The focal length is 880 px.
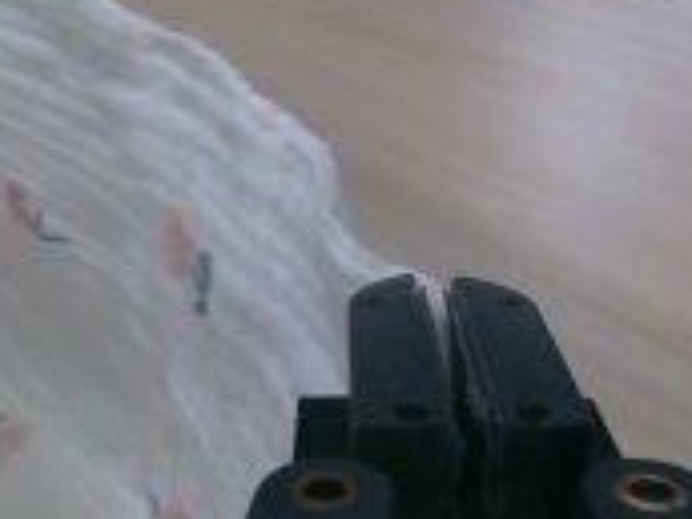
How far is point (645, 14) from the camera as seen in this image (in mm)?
415

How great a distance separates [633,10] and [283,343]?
334 millimetres

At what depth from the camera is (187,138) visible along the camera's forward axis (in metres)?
0.179

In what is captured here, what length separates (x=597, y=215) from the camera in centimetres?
32.1

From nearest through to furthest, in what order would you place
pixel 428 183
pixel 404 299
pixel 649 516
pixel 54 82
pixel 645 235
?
pixel 649 516, pixel 404 299, pixel 54 82, pixel 645 235, pixel 428 183

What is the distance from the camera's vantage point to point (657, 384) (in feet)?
0.859

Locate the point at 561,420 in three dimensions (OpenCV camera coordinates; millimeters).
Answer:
(18, 14, 74)

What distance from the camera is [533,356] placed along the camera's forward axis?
0.086m

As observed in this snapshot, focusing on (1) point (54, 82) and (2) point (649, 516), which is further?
(1) point (54, 82)

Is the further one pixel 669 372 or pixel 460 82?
pixel 460 82

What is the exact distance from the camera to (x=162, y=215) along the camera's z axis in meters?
0.182

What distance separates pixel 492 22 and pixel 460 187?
5.03 inches

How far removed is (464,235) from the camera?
32.6 cm

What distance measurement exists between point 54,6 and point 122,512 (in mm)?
146

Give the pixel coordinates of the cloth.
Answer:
(90, 239)

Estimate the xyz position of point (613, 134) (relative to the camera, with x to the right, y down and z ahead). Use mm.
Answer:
(108, -50, 353)

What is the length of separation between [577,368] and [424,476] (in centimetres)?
20.8

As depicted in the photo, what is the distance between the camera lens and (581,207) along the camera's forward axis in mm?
326
